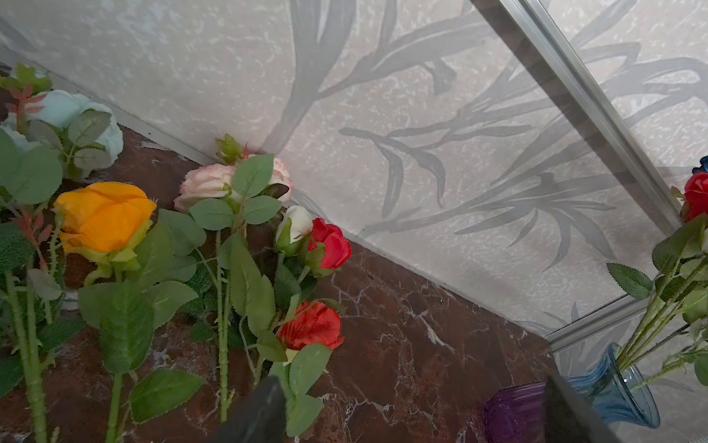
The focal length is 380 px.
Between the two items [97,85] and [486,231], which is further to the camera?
[486,231]

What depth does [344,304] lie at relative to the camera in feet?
1.752

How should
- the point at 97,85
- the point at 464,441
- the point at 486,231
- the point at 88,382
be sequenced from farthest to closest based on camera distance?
the point at 486,231 > the point at 464,441 > the point at 97,85 > the point at 88,382

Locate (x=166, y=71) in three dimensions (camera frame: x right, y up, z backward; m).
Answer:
(-0.210, 0.163, -0.457)

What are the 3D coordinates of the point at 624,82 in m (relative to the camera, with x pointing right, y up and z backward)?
(0.362, 0.173, -0.439)

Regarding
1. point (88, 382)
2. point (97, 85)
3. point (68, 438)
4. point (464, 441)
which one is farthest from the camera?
point (464, 441)

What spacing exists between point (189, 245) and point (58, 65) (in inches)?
9.48

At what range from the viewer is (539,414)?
530 mm

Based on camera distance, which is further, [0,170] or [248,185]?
[248,185]

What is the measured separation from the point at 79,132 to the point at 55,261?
108 millimetres

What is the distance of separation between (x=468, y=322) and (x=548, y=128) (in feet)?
1.212

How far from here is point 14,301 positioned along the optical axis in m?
0.318

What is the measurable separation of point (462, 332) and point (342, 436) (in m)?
0.315

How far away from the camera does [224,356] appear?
384 mm

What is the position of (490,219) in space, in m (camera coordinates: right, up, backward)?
(0.241, 0.004, -0.632)

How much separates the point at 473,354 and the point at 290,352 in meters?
0.386

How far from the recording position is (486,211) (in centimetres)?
61.8

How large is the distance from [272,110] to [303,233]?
5.93 inches

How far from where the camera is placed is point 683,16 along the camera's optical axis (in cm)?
37.6

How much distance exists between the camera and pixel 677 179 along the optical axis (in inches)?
21.94

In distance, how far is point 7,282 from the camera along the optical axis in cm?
32.2

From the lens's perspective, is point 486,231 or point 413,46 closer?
point 413,46

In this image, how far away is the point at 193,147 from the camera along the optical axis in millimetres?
513
